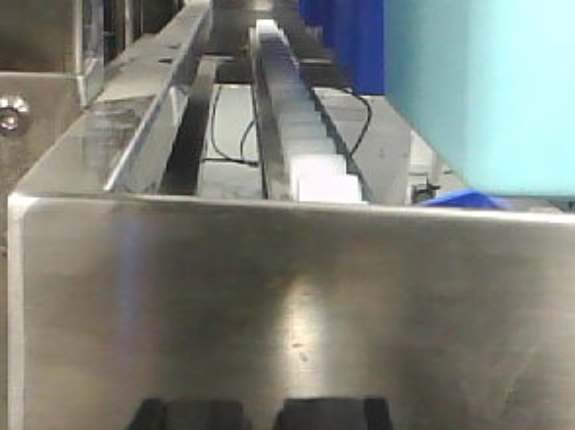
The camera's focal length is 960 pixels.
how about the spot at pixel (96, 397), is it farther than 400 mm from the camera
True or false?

False.

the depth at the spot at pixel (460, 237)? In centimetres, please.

21.3

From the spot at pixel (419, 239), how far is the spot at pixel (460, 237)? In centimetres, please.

0.9

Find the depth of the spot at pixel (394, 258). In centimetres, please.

21.4

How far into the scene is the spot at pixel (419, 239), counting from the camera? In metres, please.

0.213

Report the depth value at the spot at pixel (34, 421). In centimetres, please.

21.8

